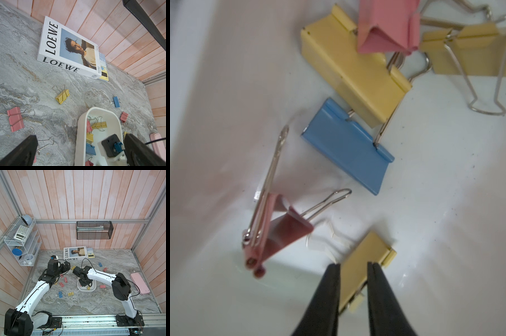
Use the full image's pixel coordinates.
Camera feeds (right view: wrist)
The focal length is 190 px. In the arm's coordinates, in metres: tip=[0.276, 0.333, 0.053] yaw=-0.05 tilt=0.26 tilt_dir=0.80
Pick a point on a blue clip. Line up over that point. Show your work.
Blue clip: pixel (347, 145)
Where the gripper would land: (347, 228)
Error right in the picture: about -0.001 m
Error up in the picture: about 0.056 m
Picture right, in the arm's axes = (cos(yaw), sin(yaw)) = (cos(-0.05), sin(-0.05)) = (0.999, -0.050)
Picture up, in the arm's axes = (-sin(yaw), cos(yaw)) = (0.050, 0.999)
Move = error right * picture right + error up * picture up = -0.001 * (0.999, -0.050) + 0.056 * (0.050, 0.999) = (0.002, 0.056) m
Goal = tip + move = (0.276, 0.333) + (0.002, 0.056) = (0.278, 0.389) m
Distance to move = sqrt(0.002^2 + 0.056^2) = 0.056 m
Lined up before the move (within 0.02 m)? 0.056 >= 0.02, so no
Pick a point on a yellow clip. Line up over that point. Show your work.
Yellow clip: pixel (365, 256)
Where the gripper would land: (347, 228)
Error right in the picture: about 0.012 m
Error up in the picture: about -0.018 m
Picture right, in the arm's axes = (cos(yaw), sin(yaw)) = (cos(-0.05), sin(-0.05)) = (0.999, -0.050)
Picture up, in the arm's axes = (-sin(yaw), cos(yaw)) = (0.050, 0.999)
Move = error right * picture right + error up * picture up = 0.012 * (0.999, -0.050) + (-0.018) * (0.050, 0.999) = (0.011, -0.019) m
Goal = tip + move = (0.276, 0.333) + (0.011, -0.019) = (0.287, 0.314) m
Distance to move = sqrt(0.011^2 + (-0.019)^2) = 0.022 m
Lined up before the move (within 0.02 m)? 0.022 >= 0.02, so no
